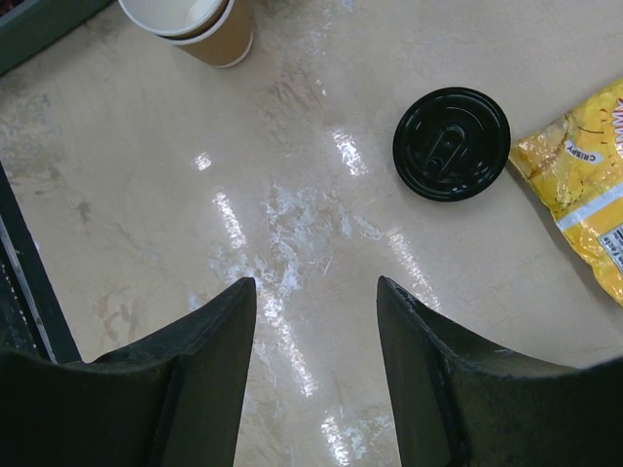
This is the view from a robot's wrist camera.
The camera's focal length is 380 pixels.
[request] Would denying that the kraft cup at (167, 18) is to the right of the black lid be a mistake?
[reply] no
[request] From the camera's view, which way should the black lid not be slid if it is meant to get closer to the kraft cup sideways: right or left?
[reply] right
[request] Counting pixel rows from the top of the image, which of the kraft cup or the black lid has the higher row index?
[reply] the black lid
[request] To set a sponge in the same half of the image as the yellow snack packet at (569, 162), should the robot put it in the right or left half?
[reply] right
